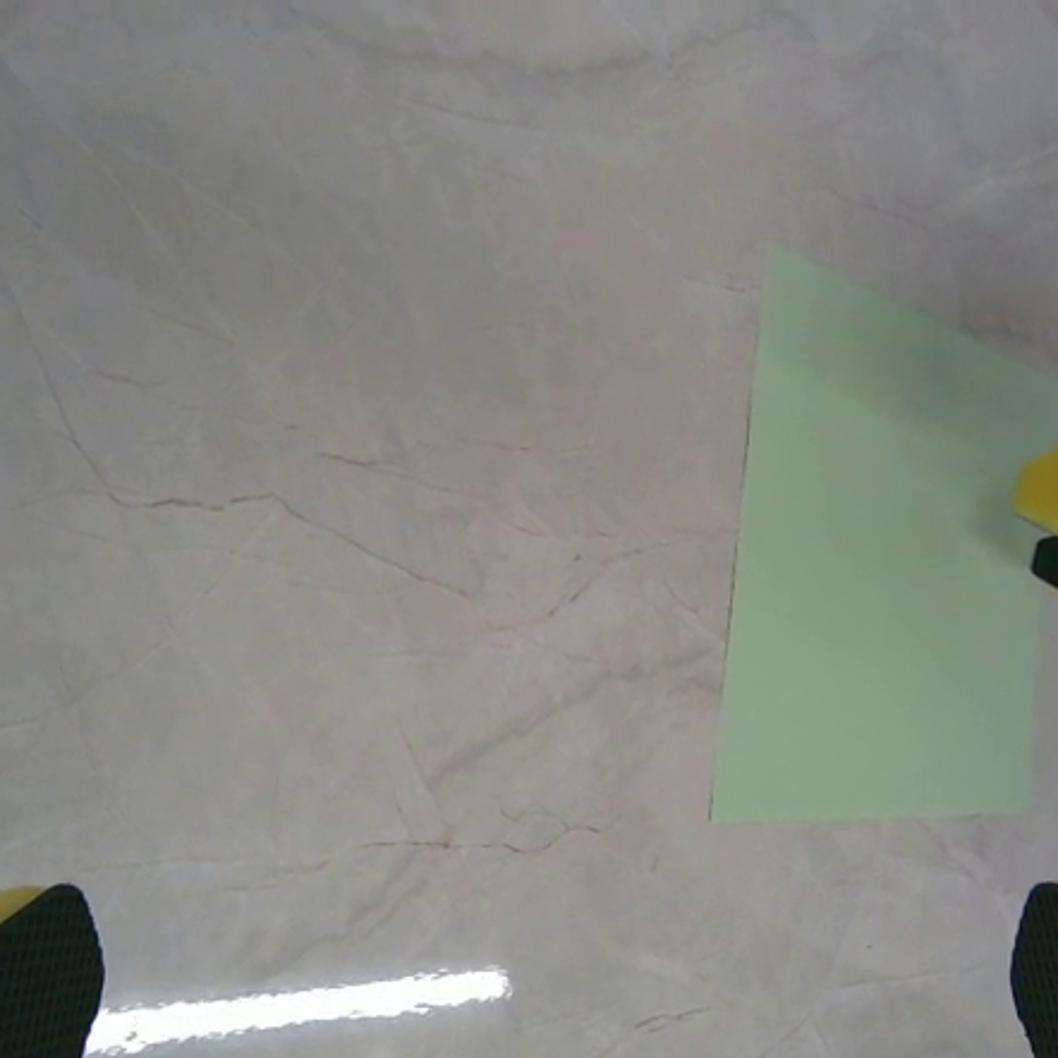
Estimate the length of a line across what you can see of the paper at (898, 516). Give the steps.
True size ≈ 19.7 cm
Edges: (869, 818), (918, 315)
Size in the image = √((918 - 869)² + (818 - 315)²) = 505 px
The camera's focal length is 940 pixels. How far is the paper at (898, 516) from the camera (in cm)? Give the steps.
Depth = focal length · true size / size in the image = 940 · 19.7 / 505 = 36.7 cm
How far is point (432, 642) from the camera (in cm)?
25.0
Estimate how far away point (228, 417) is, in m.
0.219
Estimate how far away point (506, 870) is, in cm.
26.4
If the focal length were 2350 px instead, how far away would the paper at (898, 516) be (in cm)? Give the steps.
Depth = focal length · true size / size in the image = 2350 · 19.7 / 505 = 91.7 cm
